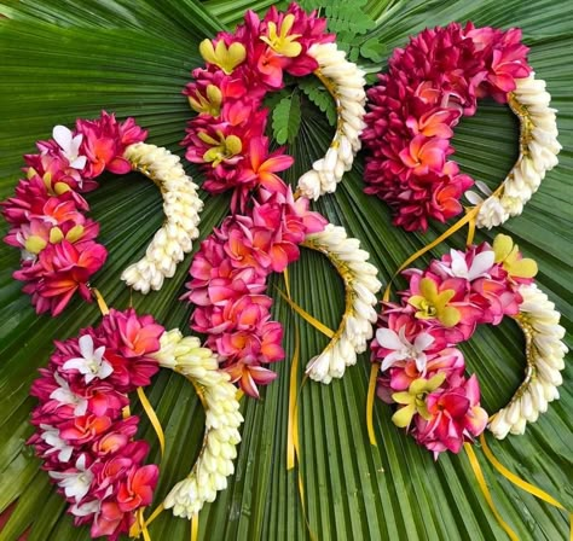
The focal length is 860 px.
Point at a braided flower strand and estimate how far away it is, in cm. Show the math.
Position in the image: (215, 422)
Edges: (198, 339), (198, 511)
Apparent span = 511 - 339 = 172 px
True span: about 17.6 cm
Depth = focal length * true span / apparent span = 860 * 17.6 / 172 = 88.0 cm
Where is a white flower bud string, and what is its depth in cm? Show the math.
Position in the image: (346, 120)
Edges: (329, 192), (343, 52)
Apparent span = sqrt((343 - 329)^2 + (192 - 52)^2) = 141 px
True span: about 15.6 cm
Depth = focal length * true span / apparent span = 860 * 15.6 / 141 = 95.1 cm
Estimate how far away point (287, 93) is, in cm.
99.3
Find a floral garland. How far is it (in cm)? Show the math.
Position in the image: (456, 321)
Edges: (417, 442), (516, 246)
Apparent span = sqrt((516 - 417)^2 + (442 - 246)^2) = 220 px
True span: about 22.9 cm
Depth = focal length * true span / apparent span = 860 * 22.9 / 220 = 89.5 cm
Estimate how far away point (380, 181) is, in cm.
94.9
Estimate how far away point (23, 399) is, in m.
0.924
